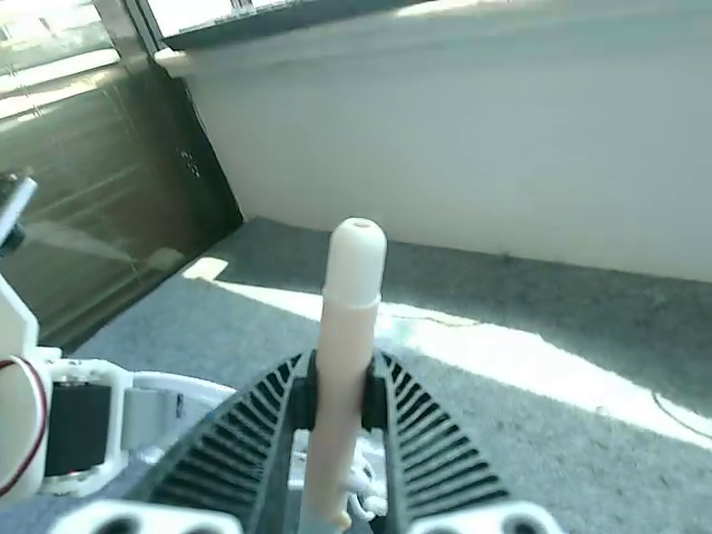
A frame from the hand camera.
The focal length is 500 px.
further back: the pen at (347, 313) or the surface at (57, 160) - the surface at (57, 160)
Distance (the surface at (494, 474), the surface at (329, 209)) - 64 cm
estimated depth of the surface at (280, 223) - 80 cm
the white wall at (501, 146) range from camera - 50 cm
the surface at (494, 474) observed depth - 8 cm
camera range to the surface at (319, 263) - 68 cm
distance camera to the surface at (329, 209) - 71 cm
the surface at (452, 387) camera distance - 44 cm
